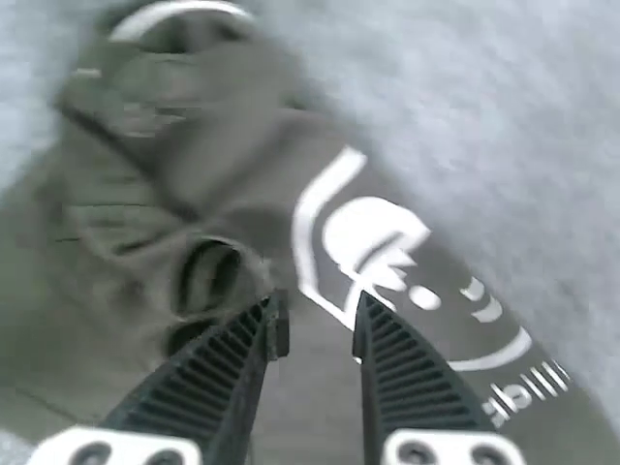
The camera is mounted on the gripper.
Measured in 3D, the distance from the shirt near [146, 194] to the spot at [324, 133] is 8.3cm.
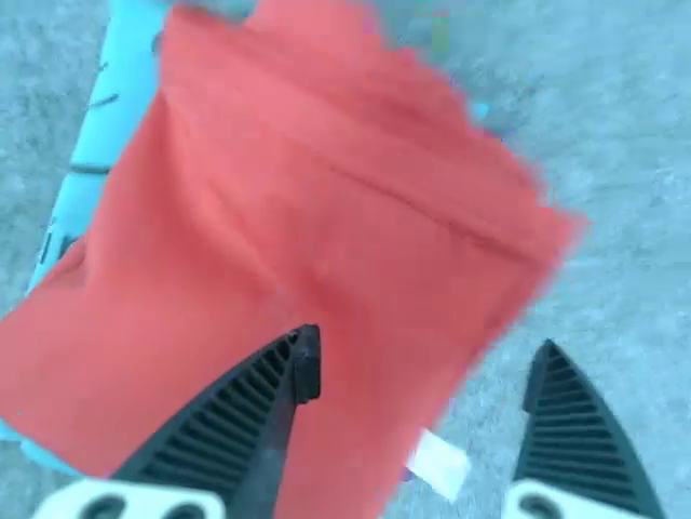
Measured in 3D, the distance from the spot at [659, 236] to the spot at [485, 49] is 15.5cm.
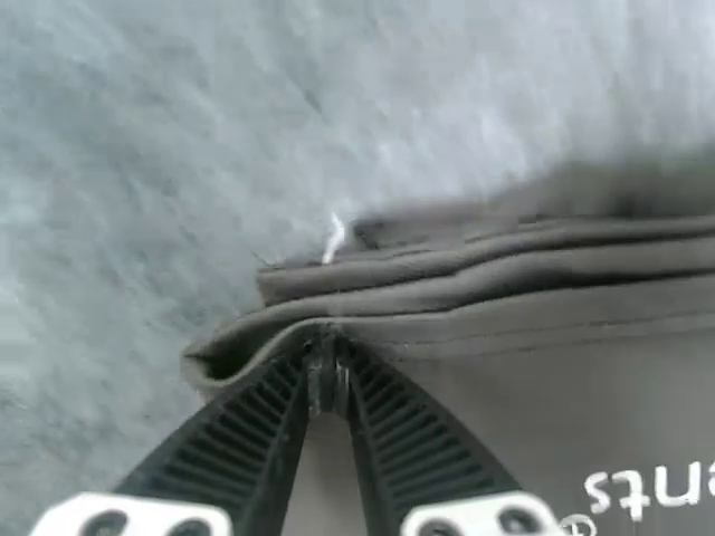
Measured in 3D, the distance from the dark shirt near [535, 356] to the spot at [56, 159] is 13.0cm.
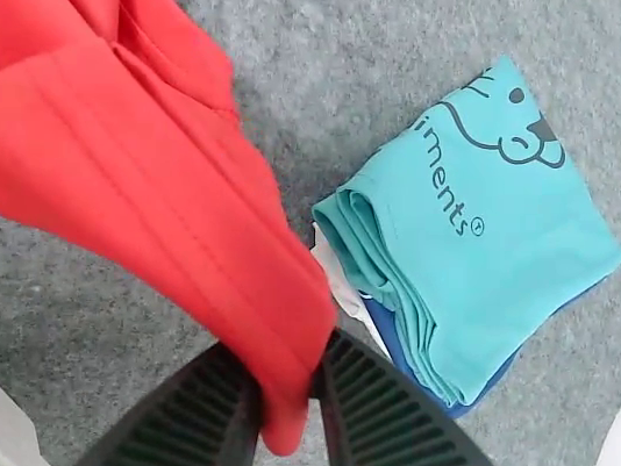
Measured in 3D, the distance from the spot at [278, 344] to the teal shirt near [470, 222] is 22.1cm.
